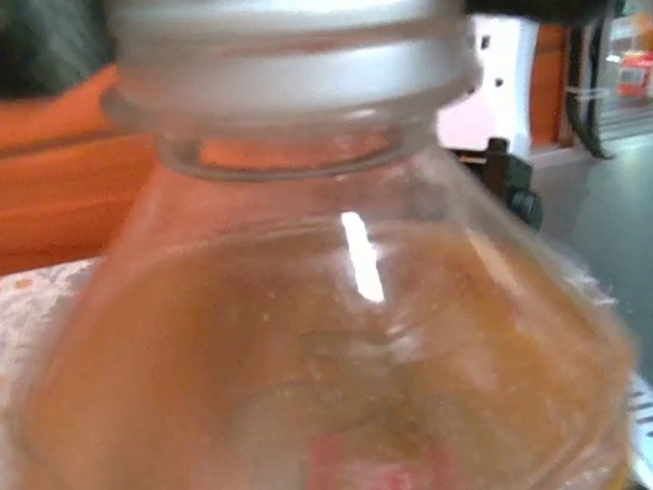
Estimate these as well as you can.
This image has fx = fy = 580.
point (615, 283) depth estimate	49 cm
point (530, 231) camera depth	38 cm
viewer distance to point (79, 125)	64 cm
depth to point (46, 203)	67 cm
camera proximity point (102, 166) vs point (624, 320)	point (624, 320)
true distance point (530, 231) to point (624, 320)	13 cm
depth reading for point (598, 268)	51 cm
